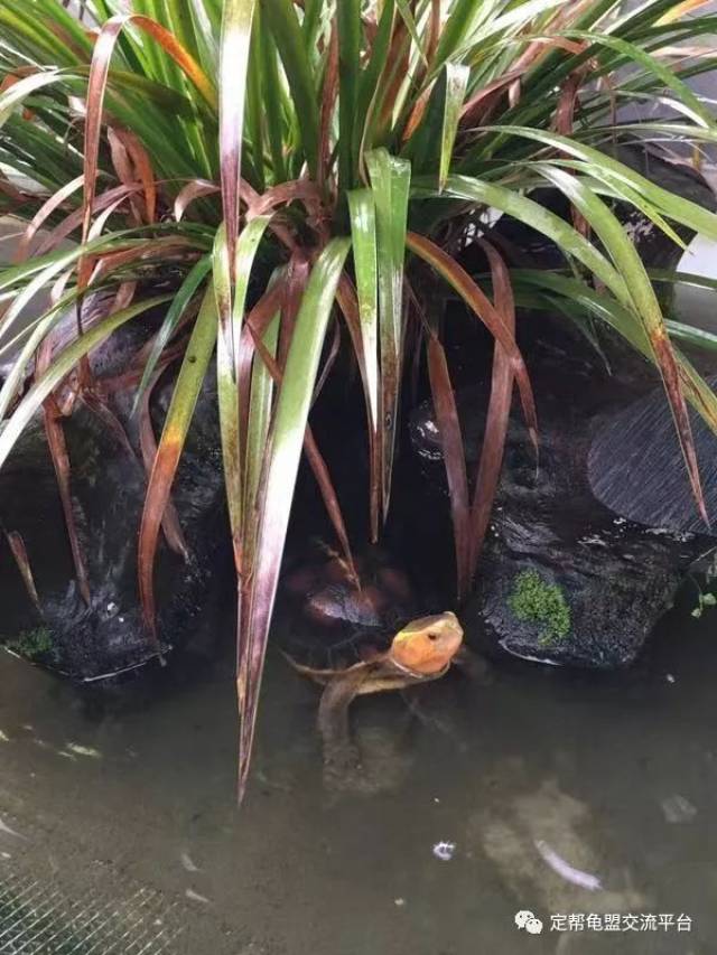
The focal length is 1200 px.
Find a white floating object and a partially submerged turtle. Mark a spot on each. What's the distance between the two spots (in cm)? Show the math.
White floating object: at (568, 869), depth ≈ 60.0 cm
Partially submerged turtle: at (363, 640), depth ≈ 70.6 cm
Offset in the image plane ≈ 14.2 cm
Depth offset = 70.6 - 60.0 = 10.6 cm
Total distance = √(offset in the image plane² + depth offset²) = √(14.2² + 10.6²) = 17.7 cm
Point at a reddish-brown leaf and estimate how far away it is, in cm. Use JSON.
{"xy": [494, 411], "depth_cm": 63.0}
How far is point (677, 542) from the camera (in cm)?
70.0
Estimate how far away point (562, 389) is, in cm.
72.8
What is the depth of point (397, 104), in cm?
62.2
